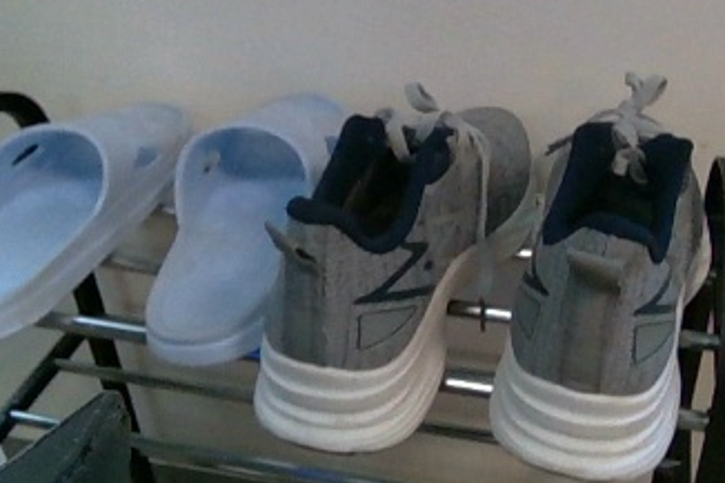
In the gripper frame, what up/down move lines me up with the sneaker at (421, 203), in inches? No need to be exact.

Down by 5 in.

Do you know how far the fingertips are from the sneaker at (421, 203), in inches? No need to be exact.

12 in.

